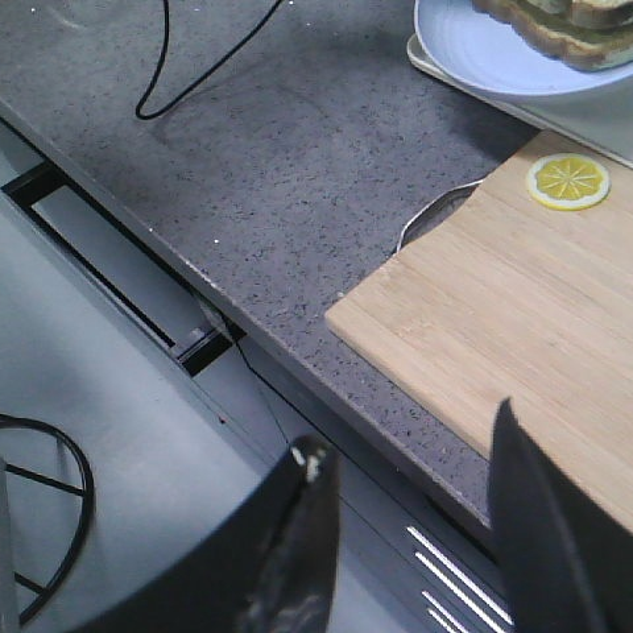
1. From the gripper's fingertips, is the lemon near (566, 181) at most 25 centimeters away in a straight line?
No.
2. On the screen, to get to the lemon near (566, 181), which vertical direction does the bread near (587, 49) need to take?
down
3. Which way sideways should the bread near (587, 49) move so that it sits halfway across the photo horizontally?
left
